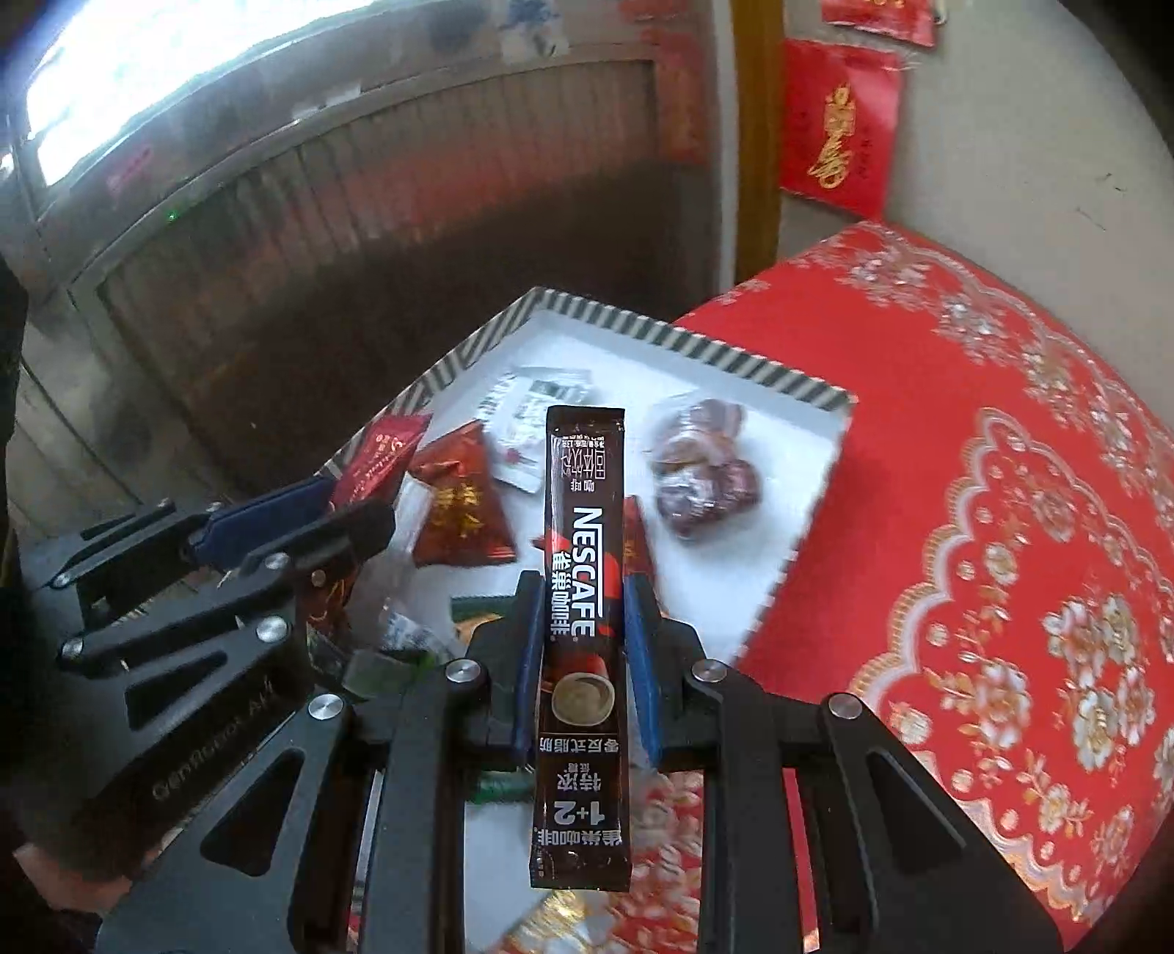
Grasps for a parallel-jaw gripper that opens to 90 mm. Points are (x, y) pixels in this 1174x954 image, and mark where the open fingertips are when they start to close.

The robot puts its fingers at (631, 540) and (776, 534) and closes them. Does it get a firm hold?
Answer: No

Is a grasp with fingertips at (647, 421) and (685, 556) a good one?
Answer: Yes

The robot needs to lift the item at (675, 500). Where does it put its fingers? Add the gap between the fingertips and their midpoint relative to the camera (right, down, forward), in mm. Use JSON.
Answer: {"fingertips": [[631, 481], [767, 478]], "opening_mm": 69, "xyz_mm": [58, 0, 217]}

